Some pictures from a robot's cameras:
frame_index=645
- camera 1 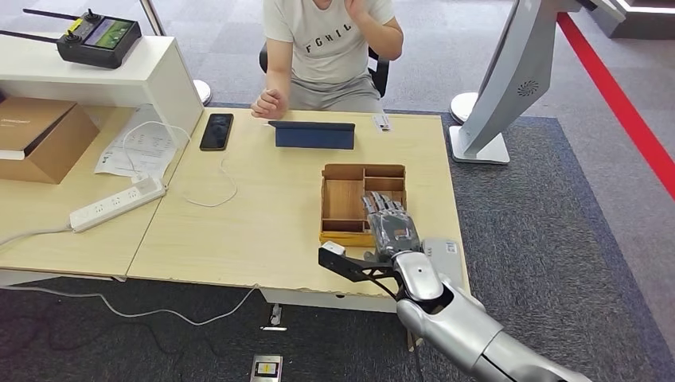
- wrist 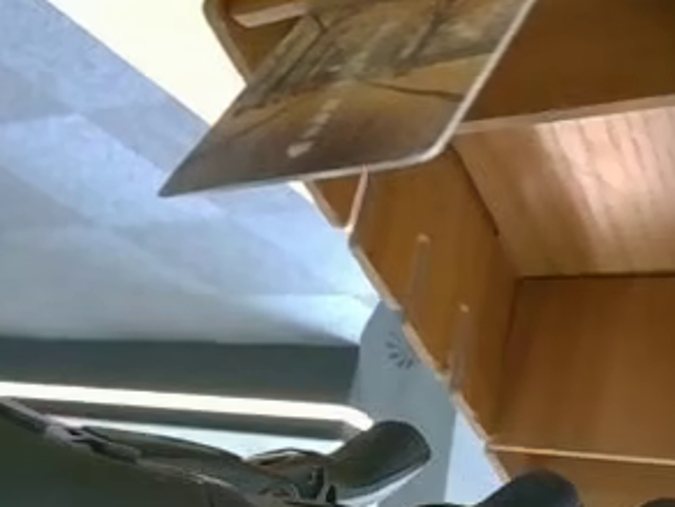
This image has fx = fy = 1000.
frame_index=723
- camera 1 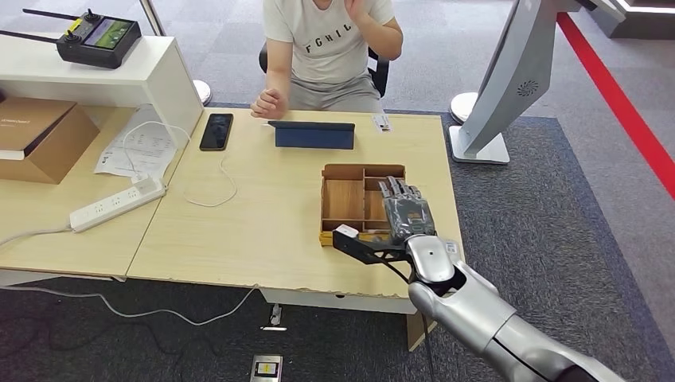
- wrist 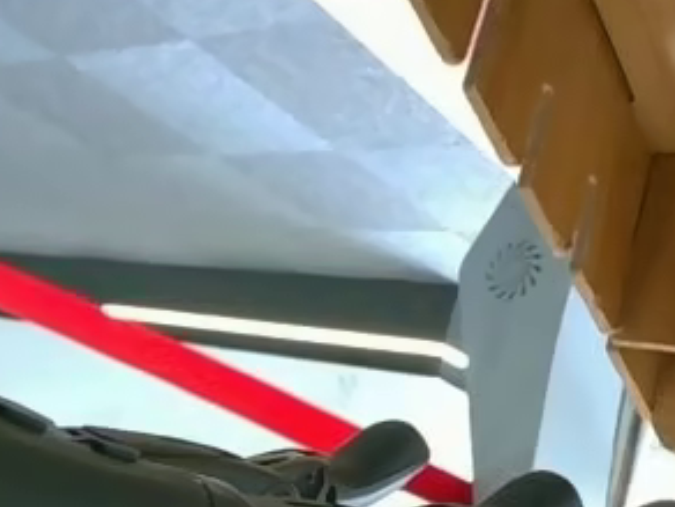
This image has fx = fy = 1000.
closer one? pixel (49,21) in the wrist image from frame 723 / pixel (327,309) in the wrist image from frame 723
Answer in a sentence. From the camera's viewpoint, the closer of pixel (49,21) in the wrist image from frame 723 and pixel (327,309) in the wrist image from frame 723 is pixel (49,21) in the wrist image from frame 723.
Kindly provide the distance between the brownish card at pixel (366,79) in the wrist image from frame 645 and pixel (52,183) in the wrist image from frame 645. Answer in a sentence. distance from the brownish card at pixel (366,79) in the wrist image from frame 645 to pixel (52,183) in the wrist image from frame 645 is roughly 273.0 centimeters
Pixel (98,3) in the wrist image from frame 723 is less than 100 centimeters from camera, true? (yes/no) no
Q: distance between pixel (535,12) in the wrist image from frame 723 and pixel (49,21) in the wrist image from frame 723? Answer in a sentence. The Euclidean distance from pixel (535,12) in the wrist image from frame 723 to pixel (49,21) in the wrist image from frame 723 measures 242.3 centimeters.
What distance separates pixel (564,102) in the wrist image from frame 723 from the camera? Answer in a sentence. The distance from the camera to pixel (564,102) in the wrist image from frame 723 is 21.0 centimeters.
